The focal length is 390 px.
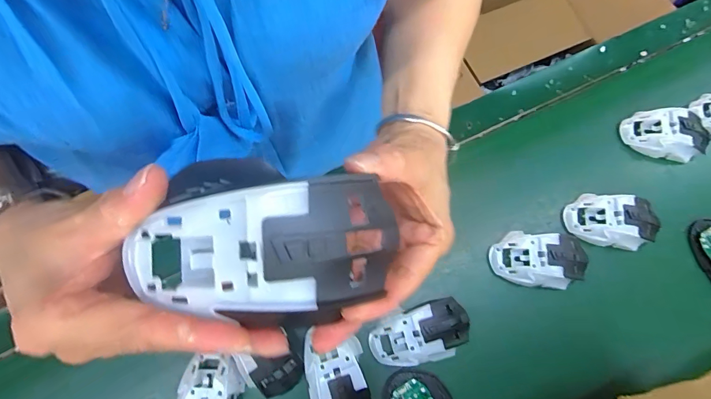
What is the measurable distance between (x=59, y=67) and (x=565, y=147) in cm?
58.2

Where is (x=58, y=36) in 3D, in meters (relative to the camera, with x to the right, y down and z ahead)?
(-0.110, -0.060, 0.143)

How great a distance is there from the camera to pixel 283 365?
419 millimetres

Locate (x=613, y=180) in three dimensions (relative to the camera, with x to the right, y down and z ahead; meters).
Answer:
(0.354, -0.026, 0.529)

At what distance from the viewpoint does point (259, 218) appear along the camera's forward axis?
0.496 ft

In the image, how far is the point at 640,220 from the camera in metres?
0.473

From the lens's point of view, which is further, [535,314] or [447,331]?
[535,314]

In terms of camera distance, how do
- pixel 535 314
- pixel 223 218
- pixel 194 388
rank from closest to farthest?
pixel 223 218, pixel 194 388, pixel 535 314

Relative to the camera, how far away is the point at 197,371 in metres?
0.420

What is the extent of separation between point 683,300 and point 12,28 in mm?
675

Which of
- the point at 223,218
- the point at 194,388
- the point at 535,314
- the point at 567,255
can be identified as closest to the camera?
the point at 223,218

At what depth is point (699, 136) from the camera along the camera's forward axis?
51.7 cm

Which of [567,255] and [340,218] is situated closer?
[340,218]

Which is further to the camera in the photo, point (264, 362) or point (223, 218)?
point (264, 362)

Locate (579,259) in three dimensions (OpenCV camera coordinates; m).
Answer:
(0.274, 0.073, 0.470)

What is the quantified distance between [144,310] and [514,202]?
50.3 centimetres

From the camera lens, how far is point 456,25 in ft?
0.947

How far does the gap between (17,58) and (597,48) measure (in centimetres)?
68.0

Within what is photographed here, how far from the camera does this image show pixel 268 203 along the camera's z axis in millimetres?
153

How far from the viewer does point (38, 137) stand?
0.175 m

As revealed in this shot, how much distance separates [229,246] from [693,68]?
2.401 ft

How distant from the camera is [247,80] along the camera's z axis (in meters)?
0.197

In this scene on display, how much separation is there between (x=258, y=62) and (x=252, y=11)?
0.026 metres
